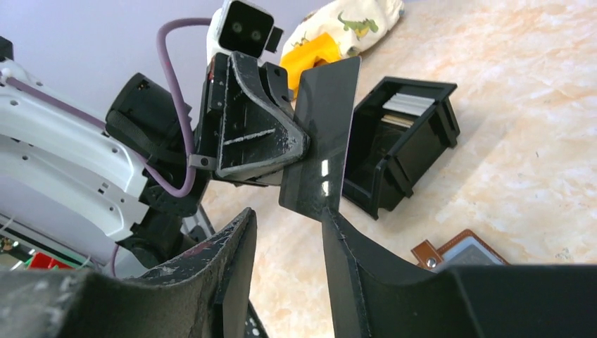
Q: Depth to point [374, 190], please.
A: 35.1 centimeters
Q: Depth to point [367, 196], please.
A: 36.6 centimeters
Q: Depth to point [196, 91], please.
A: 73.1 centimeters
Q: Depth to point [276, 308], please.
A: 39.2 centimeters
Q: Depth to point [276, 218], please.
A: 50.8 centimeters
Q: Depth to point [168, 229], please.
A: 45.8 centimeters
